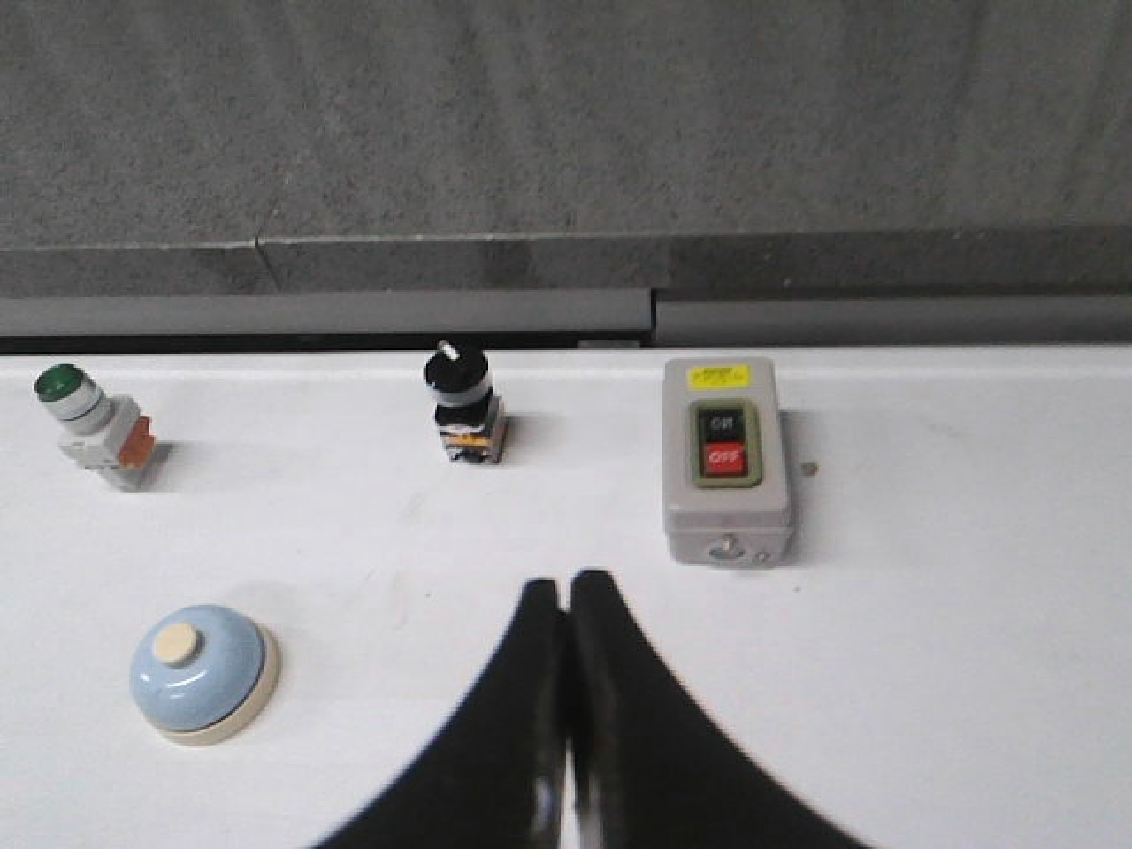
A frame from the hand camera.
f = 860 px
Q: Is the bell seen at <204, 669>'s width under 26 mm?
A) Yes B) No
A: B)
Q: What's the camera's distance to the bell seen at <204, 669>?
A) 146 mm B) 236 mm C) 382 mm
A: C)
